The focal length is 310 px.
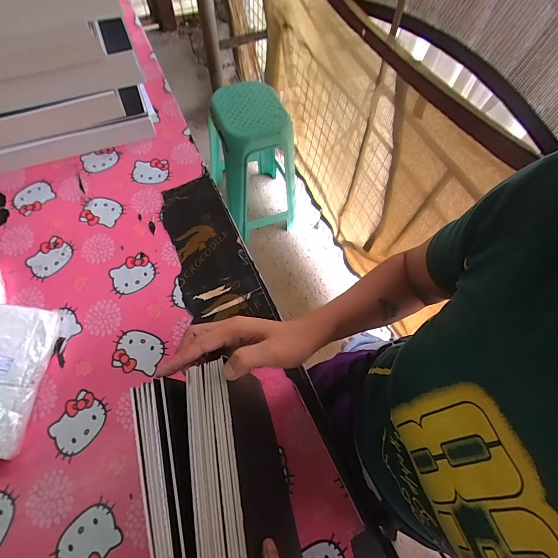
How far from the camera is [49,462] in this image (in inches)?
18.22

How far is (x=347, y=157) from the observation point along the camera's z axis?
1.331m

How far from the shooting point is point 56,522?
433 mm

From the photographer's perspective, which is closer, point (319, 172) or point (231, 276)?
point (231, 276)

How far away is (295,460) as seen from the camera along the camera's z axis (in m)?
0.473

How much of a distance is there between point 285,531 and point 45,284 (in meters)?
0.581

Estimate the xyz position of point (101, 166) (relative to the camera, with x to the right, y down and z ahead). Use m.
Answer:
(-0.407, -0.259, 0.710)

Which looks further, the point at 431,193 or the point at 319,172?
the point at 319,172

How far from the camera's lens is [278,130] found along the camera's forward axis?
1.219m

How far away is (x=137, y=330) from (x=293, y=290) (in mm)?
1093

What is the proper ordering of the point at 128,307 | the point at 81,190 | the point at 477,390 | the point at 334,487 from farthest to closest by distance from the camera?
the point at 81,190
the point at 128,307
the point at 334,487
the point at 477,390

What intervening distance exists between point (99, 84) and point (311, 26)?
38.96 inches

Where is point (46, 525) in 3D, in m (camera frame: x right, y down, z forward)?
(-0.324, 0.343, 0.432)

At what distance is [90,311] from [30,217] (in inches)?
10.73

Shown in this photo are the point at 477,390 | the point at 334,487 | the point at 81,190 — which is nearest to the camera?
the point at 477,390

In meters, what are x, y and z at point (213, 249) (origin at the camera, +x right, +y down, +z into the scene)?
(-0.132, -0.060, 0.622)

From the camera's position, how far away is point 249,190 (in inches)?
73.44

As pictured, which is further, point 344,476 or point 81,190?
point 81,190

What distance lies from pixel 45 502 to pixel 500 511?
56.1 centimetres

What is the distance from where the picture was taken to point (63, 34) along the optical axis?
21.61 inches

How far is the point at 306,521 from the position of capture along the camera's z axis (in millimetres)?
442

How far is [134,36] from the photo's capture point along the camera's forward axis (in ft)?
2.855

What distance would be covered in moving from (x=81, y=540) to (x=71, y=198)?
61.0 cm
